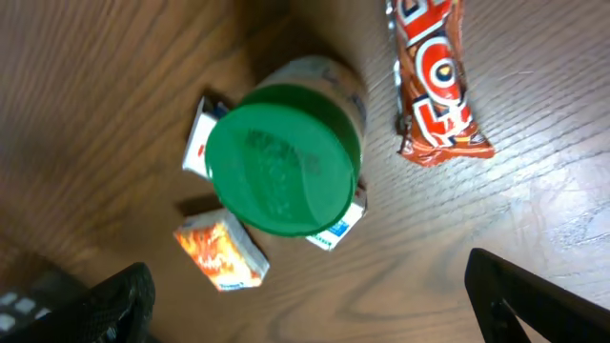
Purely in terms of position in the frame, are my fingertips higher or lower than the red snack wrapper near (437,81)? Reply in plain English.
The fingertips are lower in the frame.
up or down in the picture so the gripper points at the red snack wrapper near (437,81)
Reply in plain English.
Up in the wrist-cam view.
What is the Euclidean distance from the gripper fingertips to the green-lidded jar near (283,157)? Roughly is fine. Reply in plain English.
approx 5 cm
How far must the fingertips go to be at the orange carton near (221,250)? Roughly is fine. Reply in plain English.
Around 17 cm, I'd say.
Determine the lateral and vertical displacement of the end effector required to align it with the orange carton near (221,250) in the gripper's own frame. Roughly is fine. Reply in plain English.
Shift 7 cm to the left and 9 cm down.
